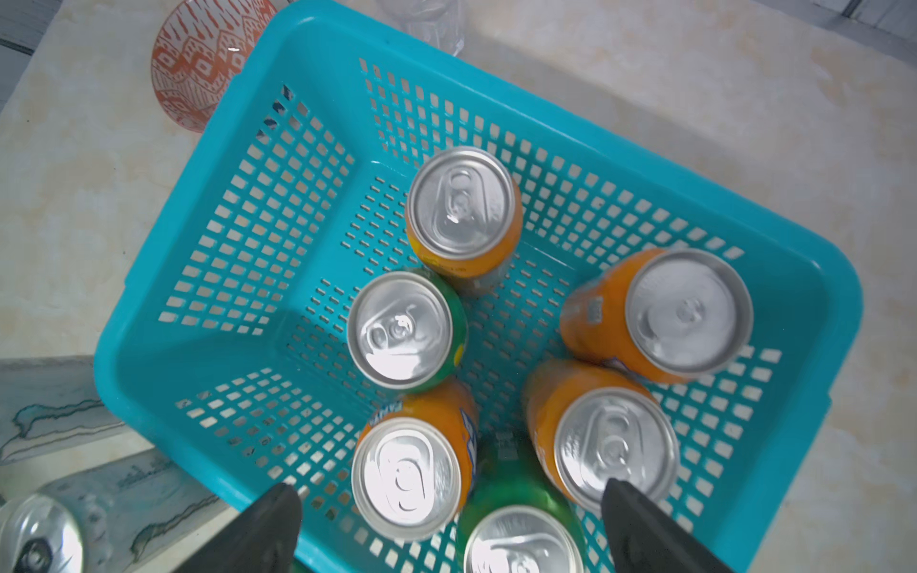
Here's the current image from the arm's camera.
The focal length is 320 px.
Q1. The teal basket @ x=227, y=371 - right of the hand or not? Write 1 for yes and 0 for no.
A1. 0

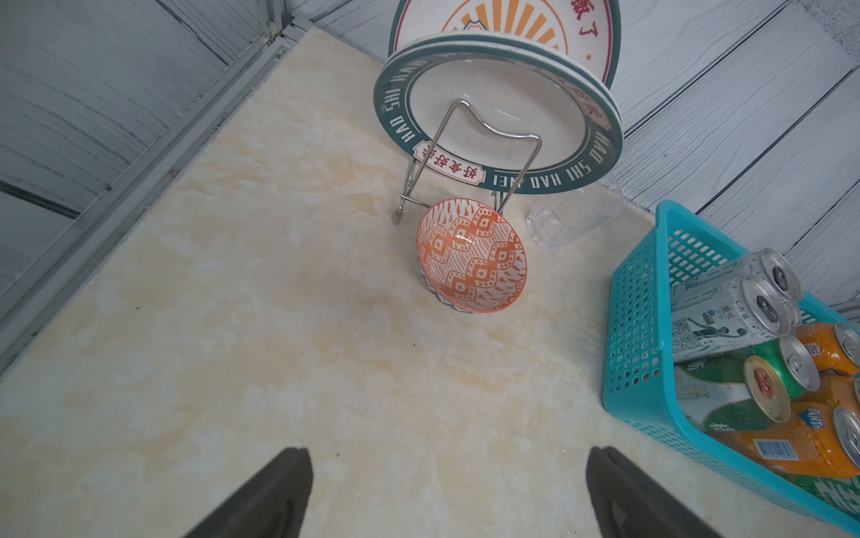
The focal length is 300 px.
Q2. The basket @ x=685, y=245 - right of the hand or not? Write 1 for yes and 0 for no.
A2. 1

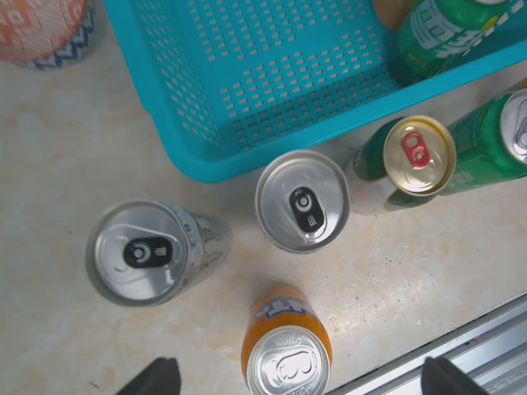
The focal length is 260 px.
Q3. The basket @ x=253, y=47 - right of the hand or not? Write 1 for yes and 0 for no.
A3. 0

